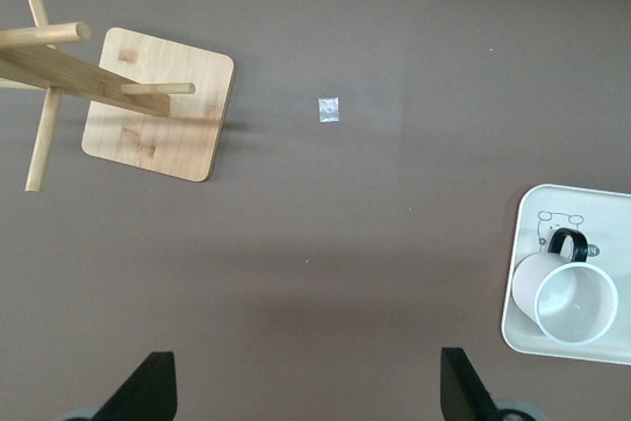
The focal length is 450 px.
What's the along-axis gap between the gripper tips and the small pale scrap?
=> Approx. 16.2 inches
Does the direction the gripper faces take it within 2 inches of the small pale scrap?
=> No
